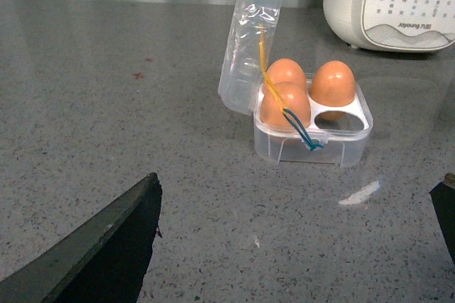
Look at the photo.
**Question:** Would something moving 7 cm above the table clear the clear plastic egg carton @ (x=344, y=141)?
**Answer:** yes

